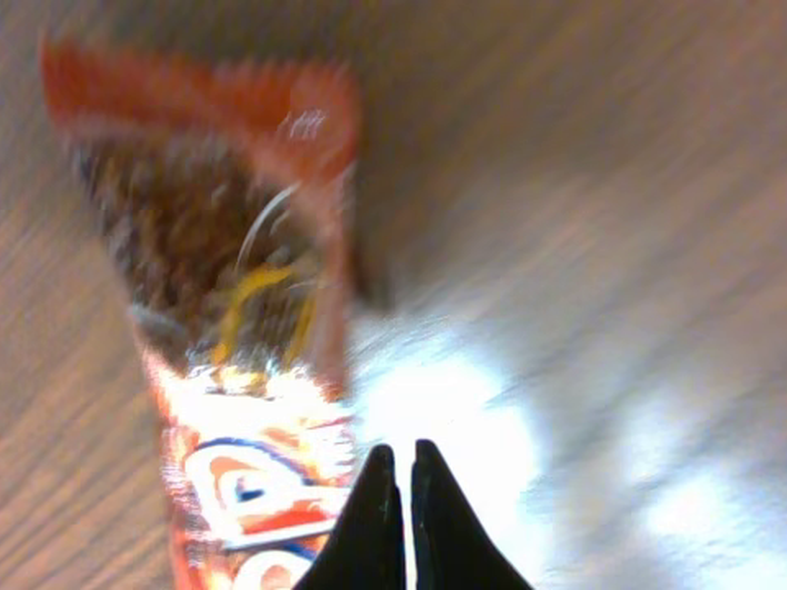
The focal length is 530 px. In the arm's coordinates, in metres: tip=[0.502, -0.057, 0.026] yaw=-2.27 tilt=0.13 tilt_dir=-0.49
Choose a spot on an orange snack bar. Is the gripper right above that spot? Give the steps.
Orange snack bar: pixel (240, 328)
Going straight down, the gripper lands at: (394, 399)
Gap right in the picture ~ -0.028 m
Gap up in the picture ~ 0.025 m
Picture right, in the arm's axes = (cos(yaw), sin(yaw)) = (cos(-2.27), sin(-2.27)) = (-0.644, -0.765)
Picture up, in the arm's axes = (-sin(yaw), cos(yaw)) = (0.765, -0.644)
Move = gap right * picture right + gap up * picture up = -0.028 * (-0.644, -0.765) + 0.025 * (0.765, -0.644) = (0.037, 0.005) m
Goal = tip + move = (0.502, -0.057) + (0.037, 0.005) = (0.539, -0.052) m
Distance to move = sqrt(0.037**2 + 0.005**2) = 0.037 m
Lined up (within 0.02 m)? 0.037 >= 0.02, so no
